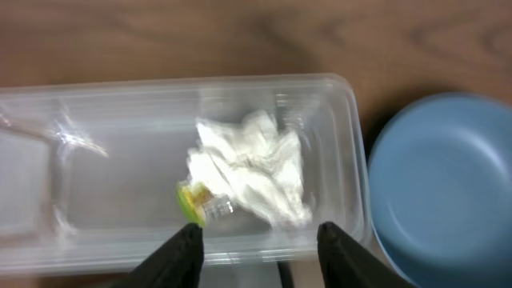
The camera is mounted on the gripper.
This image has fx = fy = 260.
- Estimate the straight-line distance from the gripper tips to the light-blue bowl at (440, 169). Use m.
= 0.290
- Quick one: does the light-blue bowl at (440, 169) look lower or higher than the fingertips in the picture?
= higher
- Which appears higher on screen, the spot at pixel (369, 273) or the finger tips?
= the finger tips
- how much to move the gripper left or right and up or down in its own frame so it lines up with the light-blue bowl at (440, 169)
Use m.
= right 0.210, down 0.083
